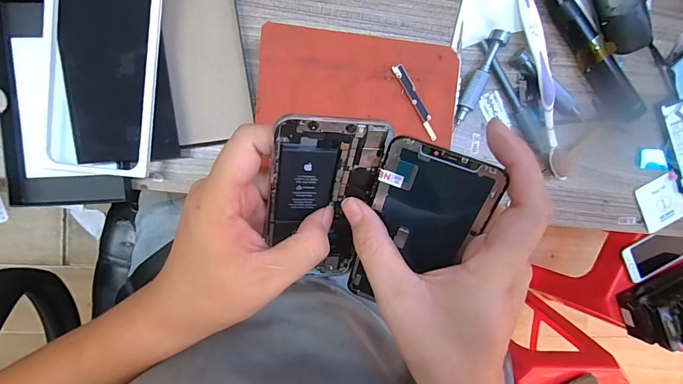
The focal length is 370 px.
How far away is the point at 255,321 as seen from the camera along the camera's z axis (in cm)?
34.0

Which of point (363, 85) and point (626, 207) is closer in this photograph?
point (363, 85)

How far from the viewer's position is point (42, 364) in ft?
0.857

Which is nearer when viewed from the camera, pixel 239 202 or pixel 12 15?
pixel 239 202

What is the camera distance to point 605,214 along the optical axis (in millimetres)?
378

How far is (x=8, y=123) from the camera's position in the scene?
0.963 feet

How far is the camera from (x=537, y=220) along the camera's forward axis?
0.617 feet

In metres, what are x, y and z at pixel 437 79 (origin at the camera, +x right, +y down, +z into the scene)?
(0.079, -0.093, 0.306)

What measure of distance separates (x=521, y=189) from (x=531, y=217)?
0.015 meters

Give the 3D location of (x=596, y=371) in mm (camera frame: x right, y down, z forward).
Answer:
(519, 368, 760)

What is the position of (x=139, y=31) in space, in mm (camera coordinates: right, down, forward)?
(-155, -123, 285)

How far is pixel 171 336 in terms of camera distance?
0.237 metres

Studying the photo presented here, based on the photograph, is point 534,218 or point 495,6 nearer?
point 534,218

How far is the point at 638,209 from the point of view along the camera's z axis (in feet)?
1.253

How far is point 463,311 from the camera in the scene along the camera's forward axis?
19.9cm

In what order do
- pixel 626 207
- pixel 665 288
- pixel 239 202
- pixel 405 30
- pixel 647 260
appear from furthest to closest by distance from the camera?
1. pixel 647 260
2. pixel 665 288
3. pixel 626 207
4. pixel 405 30
5. pixel 239 202

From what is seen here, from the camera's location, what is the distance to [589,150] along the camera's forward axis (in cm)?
36.6

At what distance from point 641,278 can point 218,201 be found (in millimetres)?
850

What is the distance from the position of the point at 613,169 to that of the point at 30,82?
0.532m

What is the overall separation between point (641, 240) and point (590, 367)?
0.284 meters

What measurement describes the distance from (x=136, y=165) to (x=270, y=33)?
0.147 metres

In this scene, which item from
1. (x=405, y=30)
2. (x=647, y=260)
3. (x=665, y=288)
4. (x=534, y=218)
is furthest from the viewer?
(x=647, y=260)

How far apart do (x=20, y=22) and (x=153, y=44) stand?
0.369ft
